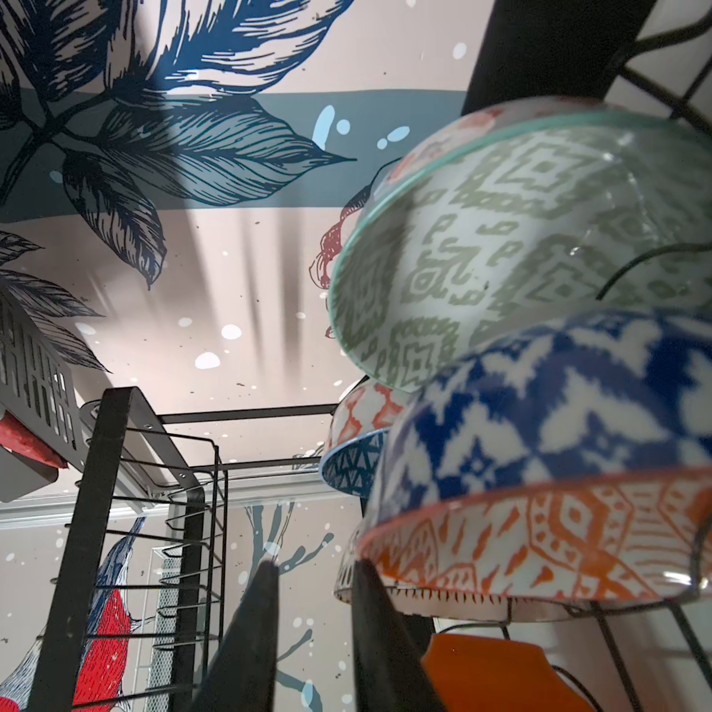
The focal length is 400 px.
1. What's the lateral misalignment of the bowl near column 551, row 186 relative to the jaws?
Probably 0.089 metres right.
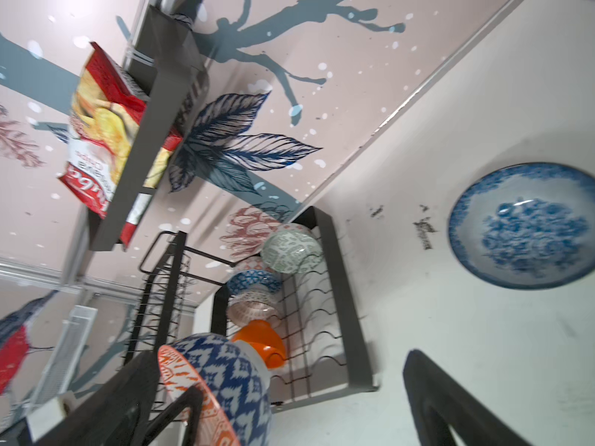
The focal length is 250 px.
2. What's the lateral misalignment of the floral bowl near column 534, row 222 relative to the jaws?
Probably 0.266 metres right.
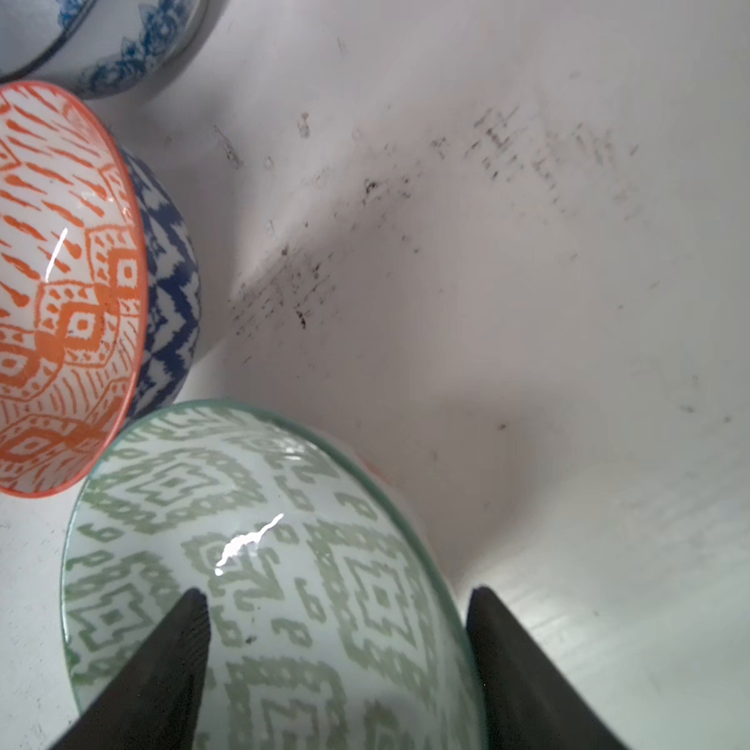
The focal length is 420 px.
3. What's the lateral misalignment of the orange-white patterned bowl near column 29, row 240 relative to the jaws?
Probably 0.119 metres left.
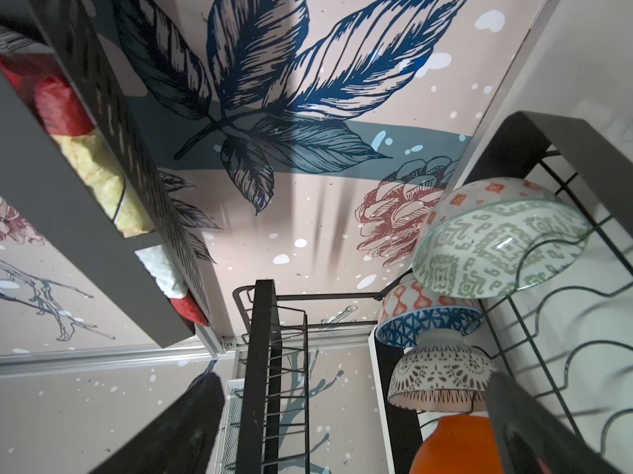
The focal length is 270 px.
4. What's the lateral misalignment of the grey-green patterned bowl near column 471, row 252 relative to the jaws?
Probably 0.113 metres right.
